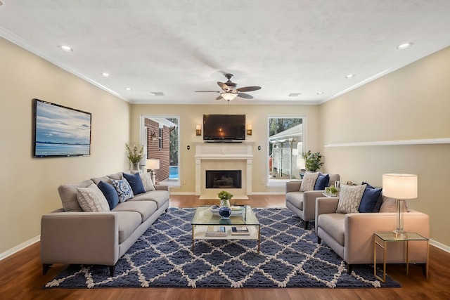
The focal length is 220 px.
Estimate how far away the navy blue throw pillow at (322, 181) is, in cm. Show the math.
Edges: (320, 173), (320, 190)
Physical size ≈ 32.1 cm
Size in the image = 190 − 173 = 17 px
Depth = focal length × physical size / size in the image = 220 × 32.1 / 17 = 415.4 cm
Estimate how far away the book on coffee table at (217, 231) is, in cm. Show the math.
Edges: (206, 231), (226, 231)
Physical size ≈ 28.5 cm
Size in the image = 226 − 206 = 20 px
Depth = focal length × physical size / size in the image = 220 × 28.5 / 20 = 313.5 cm
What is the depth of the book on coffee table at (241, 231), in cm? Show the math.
Edges: (231, 230), (249, 230)
Physical size ≈ 25.5 cm
Size in the image = 249 − 231 = 18 px
Depth = focal length × physical size / size in the image = 220 × 25.5 / 18 = 311.7 cm
